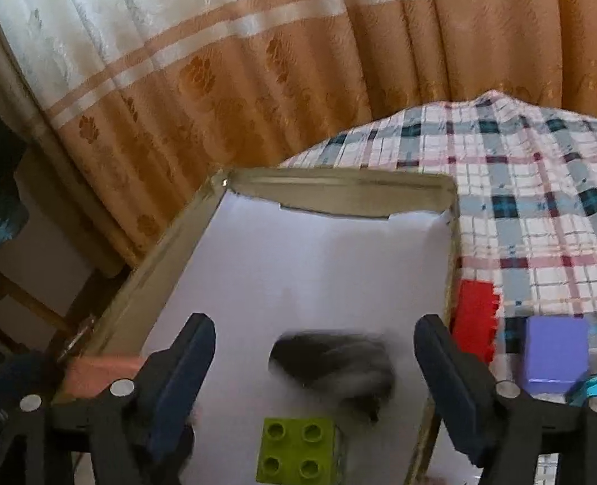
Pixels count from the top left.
checking depth order, the red brick at 475,319 or the curtain at 309,11 nearer the camera? The red brick.
Work out how far the purple cube at 556,357 is from the camera's viewpoint. 13.1cm.
Compare the depth of the green brick at 300,452 and pixel 23,316; which is closer to the camera? The green brick at 300,452.
What distance separates pixel 357,151 from the camera? 32.6cm.
what depth is pixel 392,21 at 41.5cm.
Could you estimate how far pixel 128,9 is from the camera? 46.9cm.
How much distance lies between the red brick at 475,319 and the purple cube at 556,357, point to point? 5.2cm.
Checking: how far is pixel 566,346 from my camera right now? 13.2cm.
